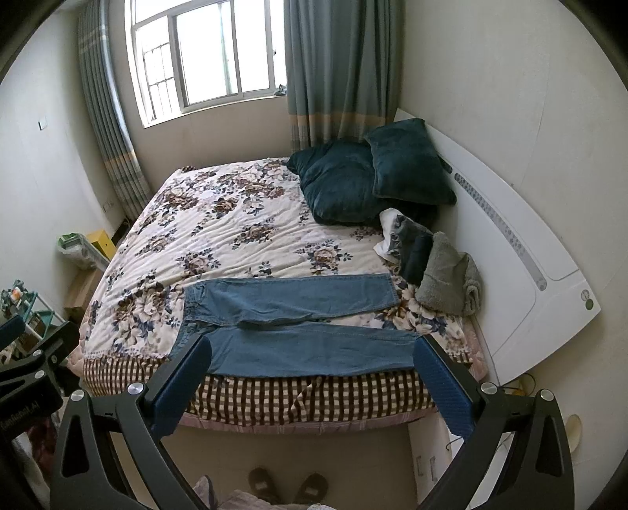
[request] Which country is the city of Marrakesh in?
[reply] Morocco
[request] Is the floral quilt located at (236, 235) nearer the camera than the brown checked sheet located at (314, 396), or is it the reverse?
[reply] brown checked sheet
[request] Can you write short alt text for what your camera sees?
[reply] Robot gripper over a bed with clothes laid out
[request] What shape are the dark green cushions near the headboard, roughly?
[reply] Roughly square
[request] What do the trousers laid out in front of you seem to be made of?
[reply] They seem to be made of blue denim.
